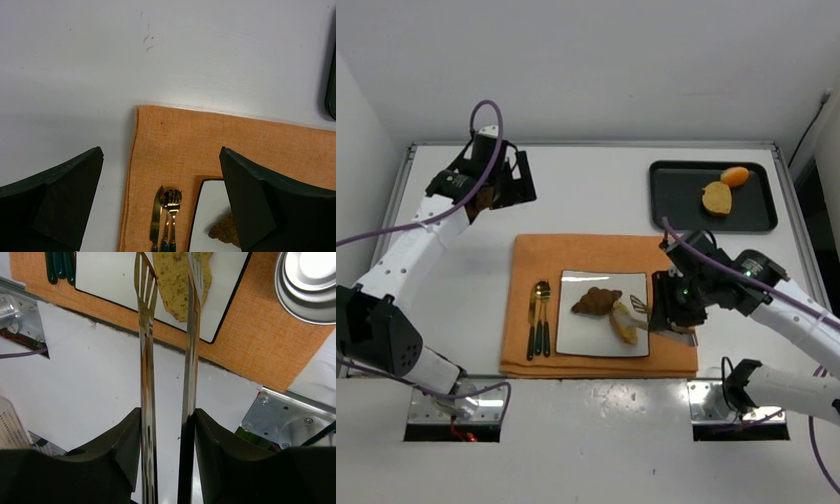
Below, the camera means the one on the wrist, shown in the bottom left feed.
- axial distance tip to the bread located at (176, 283): 144 millimetres
- axial distance tip to the plate located at (105, 279): 205 millimetres
- lateral move to align with the bread located at (176, 283): right 9 millimetres
- lateral correction for the plate located at (105, 279): left
